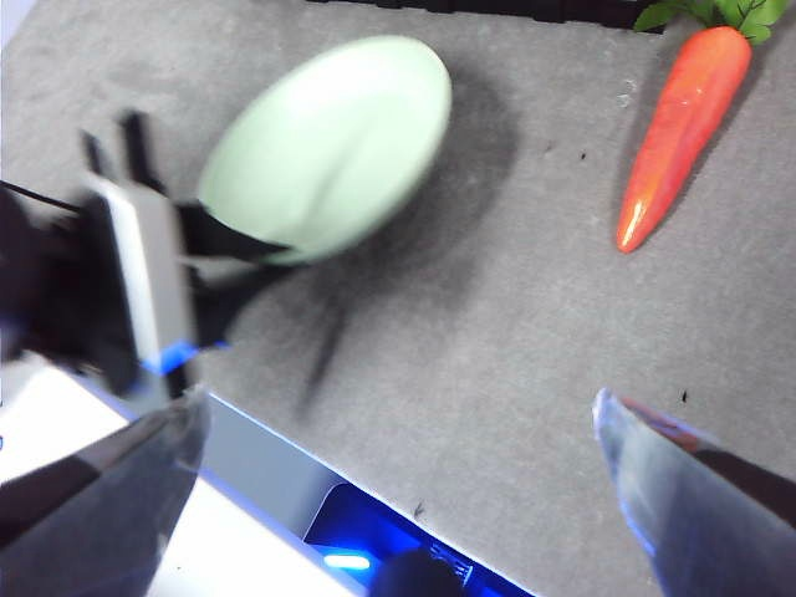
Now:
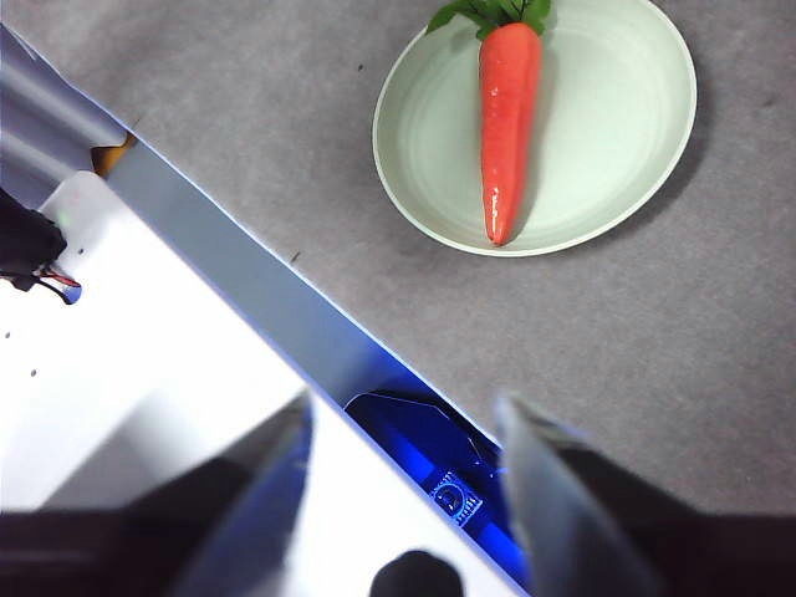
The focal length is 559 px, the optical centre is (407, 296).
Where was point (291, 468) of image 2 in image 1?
on the gripper
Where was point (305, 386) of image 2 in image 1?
[207, 485]
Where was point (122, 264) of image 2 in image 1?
[37, 407]
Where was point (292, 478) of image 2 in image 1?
on the gripper
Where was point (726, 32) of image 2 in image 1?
[506, 99]
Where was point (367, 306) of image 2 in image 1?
[252, 397]
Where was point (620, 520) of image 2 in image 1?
on the gripper
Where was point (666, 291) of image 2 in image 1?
[494, 325]
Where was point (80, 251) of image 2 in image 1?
[1, 404]
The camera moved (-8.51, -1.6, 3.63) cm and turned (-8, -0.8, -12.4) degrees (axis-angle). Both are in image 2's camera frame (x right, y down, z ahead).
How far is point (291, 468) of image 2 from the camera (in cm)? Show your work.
Same point in image 1: it moves with the camera, so can't triangulate
Depth by eye ≈ 10.9 cm
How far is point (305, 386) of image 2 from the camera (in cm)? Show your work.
Same point in image 1: (207, 485)
Lens distortion: small
Without the rotation = (207, 485) rotated by (8, 0.8, 12.4) degrees = (195, 357)
Disparity in x = 195 - 305 = -110 px
Pixels from centre = 195 - 407 = -212 px
Depth = (focal length × move right - pixels from centre × move ahead) / disparity = (559 × (-8.51) - (-212) × 3.63) / (-110) = (-4757.09 - (-769.56)) / (-110) = -3987.53 / (-110) = 36.3 cm
